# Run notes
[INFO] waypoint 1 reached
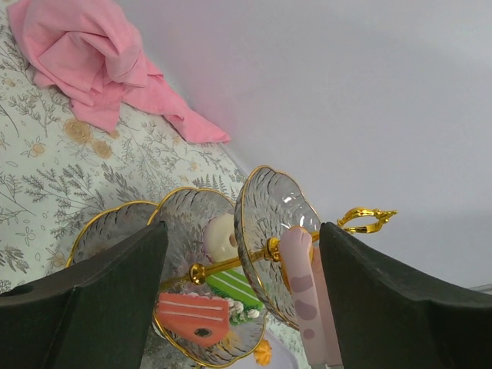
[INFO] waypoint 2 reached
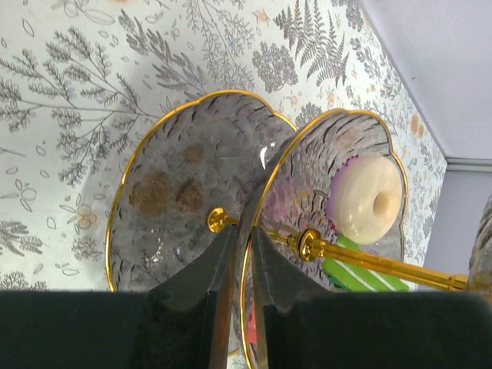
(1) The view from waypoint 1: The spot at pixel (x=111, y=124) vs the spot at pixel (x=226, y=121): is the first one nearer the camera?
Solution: Yes.
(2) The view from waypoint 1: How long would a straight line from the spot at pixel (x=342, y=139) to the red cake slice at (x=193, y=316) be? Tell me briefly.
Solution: 485mm or so.
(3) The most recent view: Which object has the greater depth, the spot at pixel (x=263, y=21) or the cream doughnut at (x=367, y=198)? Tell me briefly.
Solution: The spot at pixel (x=263, y=21) lies farther out.
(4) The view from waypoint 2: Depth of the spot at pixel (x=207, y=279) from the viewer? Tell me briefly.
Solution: Somewhere near 86mm.
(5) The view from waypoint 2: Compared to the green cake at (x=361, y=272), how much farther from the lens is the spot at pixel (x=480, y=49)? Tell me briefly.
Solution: By about 269mm.
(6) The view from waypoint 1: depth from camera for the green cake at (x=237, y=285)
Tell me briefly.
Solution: It's 374mm away.
